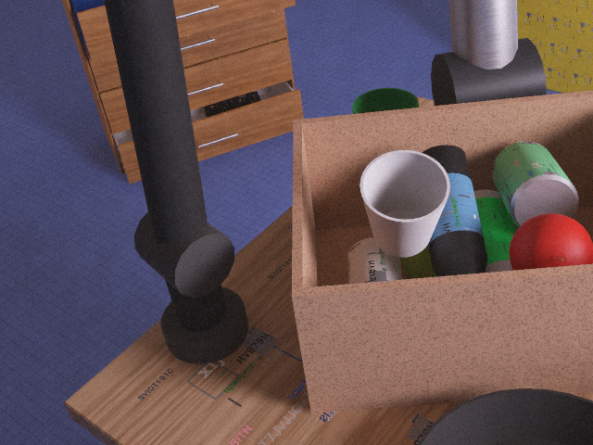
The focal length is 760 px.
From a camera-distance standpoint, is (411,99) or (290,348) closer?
(290,348)

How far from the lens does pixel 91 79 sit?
2.552m

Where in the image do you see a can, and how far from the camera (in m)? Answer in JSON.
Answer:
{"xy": [533, 183], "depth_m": 0.813}

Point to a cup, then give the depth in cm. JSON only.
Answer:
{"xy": [404, 197], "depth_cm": 82.7}

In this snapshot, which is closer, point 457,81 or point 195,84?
point 457,81

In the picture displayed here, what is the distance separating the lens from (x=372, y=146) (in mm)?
923

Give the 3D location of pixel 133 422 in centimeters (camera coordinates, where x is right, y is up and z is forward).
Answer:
(-17.2, -21.2, 80.2)

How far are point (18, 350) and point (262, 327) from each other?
1.477m

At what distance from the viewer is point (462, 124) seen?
903mm

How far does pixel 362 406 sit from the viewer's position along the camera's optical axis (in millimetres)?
778

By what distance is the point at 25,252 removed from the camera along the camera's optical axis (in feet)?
8.142

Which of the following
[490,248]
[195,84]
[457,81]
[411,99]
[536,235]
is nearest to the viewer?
[536,235]

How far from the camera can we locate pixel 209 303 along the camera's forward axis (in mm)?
826

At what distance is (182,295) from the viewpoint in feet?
2.660

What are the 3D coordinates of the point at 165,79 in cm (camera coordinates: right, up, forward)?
(-11.5, 12.5, 66.4)

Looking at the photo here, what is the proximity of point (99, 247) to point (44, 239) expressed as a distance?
21.3 cm

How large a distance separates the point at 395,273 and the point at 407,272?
0.146ft

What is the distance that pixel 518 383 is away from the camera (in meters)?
0.754

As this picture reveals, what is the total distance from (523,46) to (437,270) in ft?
1.139
